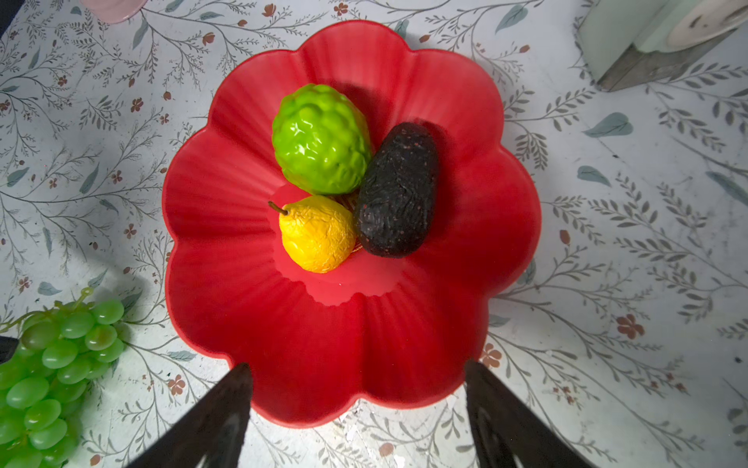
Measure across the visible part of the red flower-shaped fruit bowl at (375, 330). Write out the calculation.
True size ≈ 23.6 cm
Edges: (187, 141), (487, 303)
Size in the image = √((487 − 187)² + (303 − 141)²) = 341 px
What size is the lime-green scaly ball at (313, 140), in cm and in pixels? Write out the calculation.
True size ≈ 6.3 cm
Edges: (274, 148), (367, 131)
Size in the image = √((367 − 274)² + (148 − 131)²) = 95 px
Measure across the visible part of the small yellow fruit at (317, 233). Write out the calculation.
True size ≈ 5.1 cm
Edges: (311, 196), (325, 272)
Size in the image = √((325 − 311)² + (272 − 196)²) = 77 px
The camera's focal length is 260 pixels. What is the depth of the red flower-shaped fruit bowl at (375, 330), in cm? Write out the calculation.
Distance from the camera = focal length × true size / size in the image = 260 × 23.6 / 341 = 18.0 cm
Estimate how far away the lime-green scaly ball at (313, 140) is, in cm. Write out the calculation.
Distance from the camera = focal length × true size / size in the image = 260 × 6.3 / 95 = 17.2 cm
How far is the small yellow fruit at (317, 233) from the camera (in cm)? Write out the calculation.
Distance from the camera = focal length × true size / size in the image = 260 × 5.1 / 77 = 17.2 cm
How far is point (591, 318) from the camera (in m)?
0.176
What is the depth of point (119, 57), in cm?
31.1
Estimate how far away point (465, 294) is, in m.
0.158
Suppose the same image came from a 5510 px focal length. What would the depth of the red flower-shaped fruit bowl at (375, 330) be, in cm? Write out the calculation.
Distance from the camera = focal length × true size / size in the image = 5510 × 23.6 / 341 = 381.3 cm
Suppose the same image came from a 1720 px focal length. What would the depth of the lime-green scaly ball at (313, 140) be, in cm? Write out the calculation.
Distance from the camera = focal length × true size / size in the image = 1720 × 6.3 / 95 = 114.1 cm
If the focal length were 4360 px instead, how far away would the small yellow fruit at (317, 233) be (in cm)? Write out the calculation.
Distance from the camera = focal length × true size / size in the image = 4360 × 5.1 / 77 = 288.8 cm
